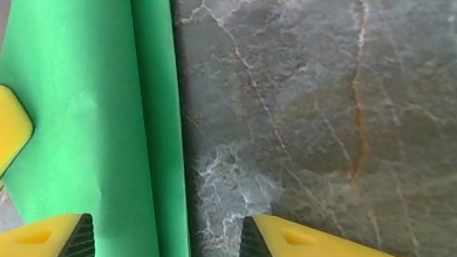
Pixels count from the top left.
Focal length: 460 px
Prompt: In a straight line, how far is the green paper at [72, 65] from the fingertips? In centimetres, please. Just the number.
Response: 4.0

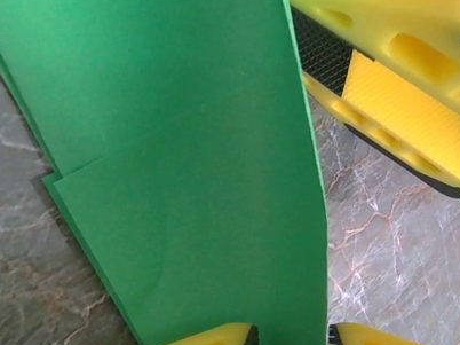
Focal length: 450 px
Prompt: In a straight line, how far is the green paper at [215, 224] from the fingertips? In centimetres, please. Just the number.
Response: 3.1

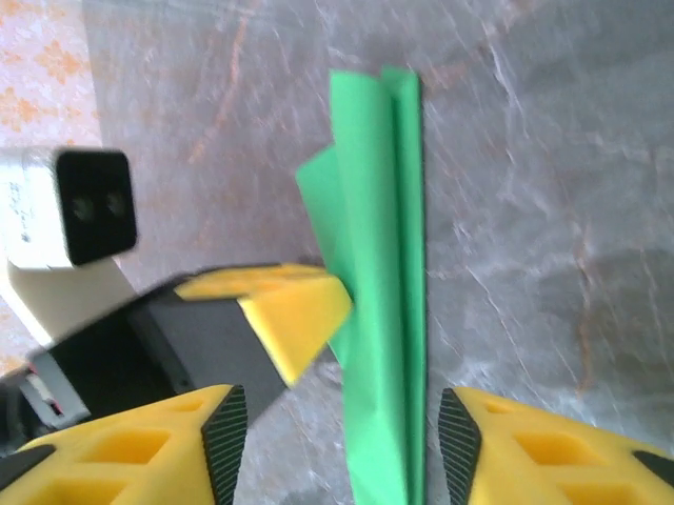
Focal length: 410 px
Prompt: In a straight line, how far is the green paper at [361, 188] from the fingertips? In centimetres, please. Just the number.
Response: 6.7

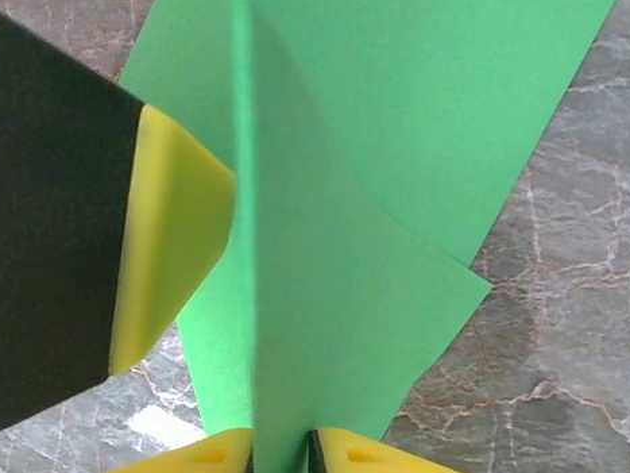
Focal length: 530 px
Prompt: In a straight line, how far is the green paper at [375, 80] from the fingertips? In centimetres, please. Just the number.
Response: 7.6

